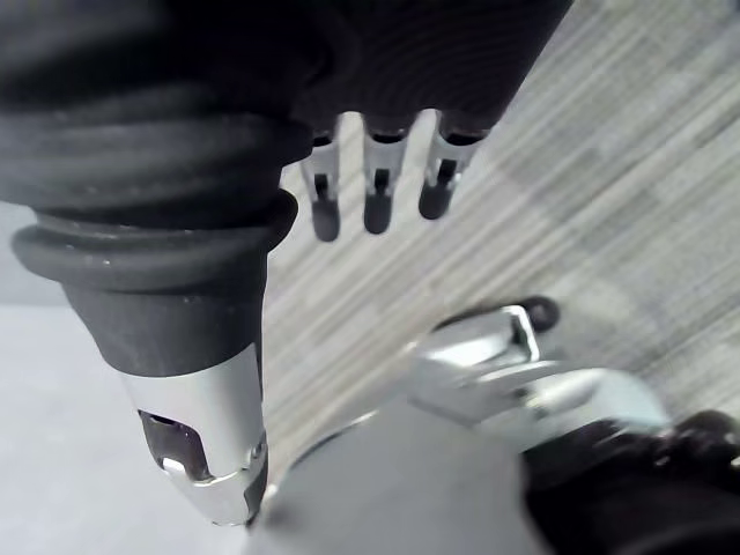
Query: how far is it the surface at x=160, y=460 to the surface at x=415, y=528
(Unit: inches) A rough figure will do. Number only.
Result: 4
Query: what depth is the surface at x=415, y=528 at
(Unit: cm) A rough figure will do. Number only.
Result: 12
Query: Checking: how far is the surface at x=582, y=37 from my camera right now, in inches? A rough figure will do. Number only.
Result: 20
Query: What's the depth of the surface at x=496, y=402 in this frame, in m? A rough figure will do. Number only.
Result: 0.21
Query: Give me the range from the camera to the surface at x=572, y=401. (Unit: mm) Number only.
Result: 227
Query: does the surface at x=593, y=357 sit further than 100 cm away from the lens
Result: nope
